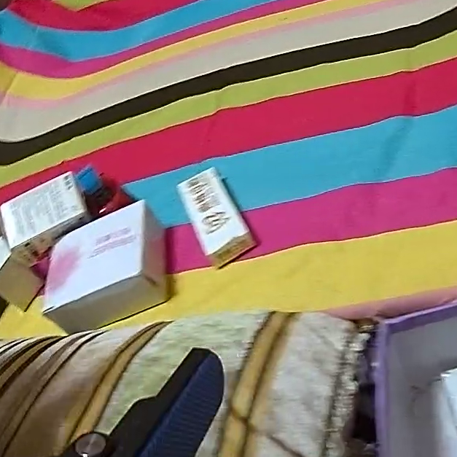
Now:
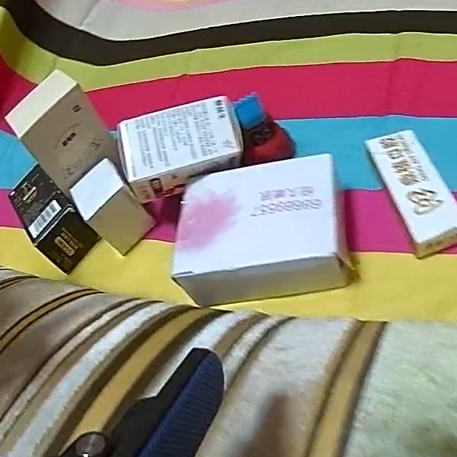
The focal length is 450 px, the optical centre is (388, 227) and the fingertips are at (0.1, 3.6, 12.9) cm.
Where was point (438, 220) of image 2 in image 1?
[224, 234]
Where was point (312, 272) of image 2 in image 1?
[134, 292]
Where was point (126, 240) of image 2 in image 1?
[24, 299]
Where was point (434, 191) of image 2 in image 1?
[223, 211]
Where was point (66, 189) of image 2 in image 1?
out of view
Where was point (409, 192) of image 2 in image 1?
[204, 217]
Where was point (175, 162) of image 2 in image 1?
[39, 228]
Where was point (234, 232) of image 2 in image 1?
[79, 272]
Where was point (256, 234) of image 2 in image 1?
[93, 270]
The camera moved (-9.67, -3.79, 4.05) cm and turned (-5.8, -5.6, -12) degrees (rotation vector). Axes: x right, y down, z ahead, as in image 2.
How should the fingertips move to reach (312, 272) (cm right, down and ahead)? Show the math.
In image 1: (134, 292)
Lens distortion: too large to triangulate
Estimated depth: about 21.4 cm
Right of the camera = (x - centre x) * depth / focal length = (312 - 388) * 21.4 / 450 = -3.6 cm
Down from the camera = (y - centre y) * depth / focal length = (272 - 227) * 21.4 / 450 = 2.1 cm
Offset = (right, down, depth) - fingertips = (-3.6, 2.1, 21.4) - (0.1, 3.6, 12.9) = (-3.7, -1.5, 8.5) cm
If I closed now, would that point be between the fingertips? no
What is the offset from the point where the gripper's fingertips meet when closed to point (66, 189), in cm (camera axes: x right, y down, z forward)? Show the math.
In image 1: out of view, so can't triangulate
Estimated depth: about 23.6 cm
Right of the camera: about -20.9 cm
Down from the camera: about -2.5 cm
Offset = (right, down, depth) - fingertips = (-20.9, -2.5, 23.6) - (0.1, 3.6, 12.9) = (-21.0, -6.1, 10.7) cm
If I closed now, would that point be between the fingertips? no
